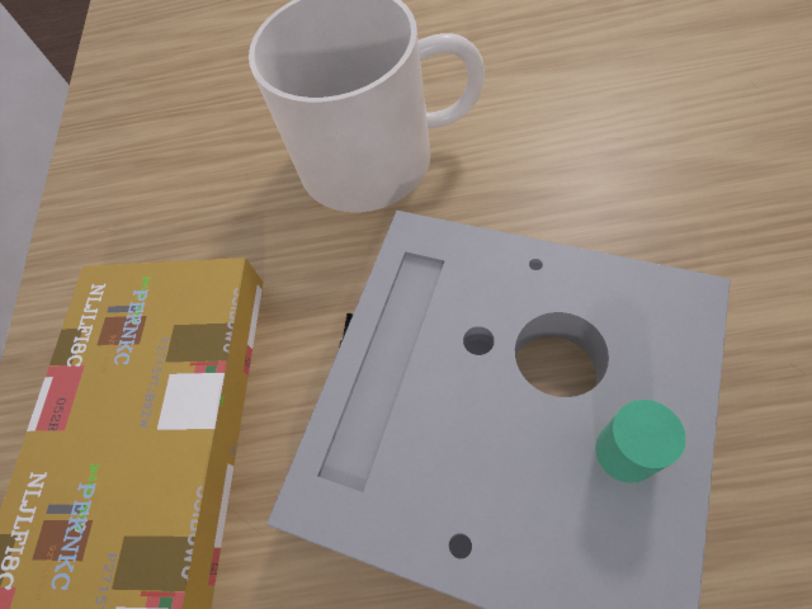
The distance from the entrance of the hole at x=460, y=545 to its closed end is 1.2 cm.
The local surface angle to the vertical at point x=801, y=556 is 90 deg.
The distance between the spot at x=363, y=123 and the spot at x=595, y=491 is 20.7 cm.
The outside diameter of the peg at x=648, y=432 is 2.5 cm.
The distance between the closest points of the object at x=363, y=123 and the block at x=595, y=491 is 2.8 cm.
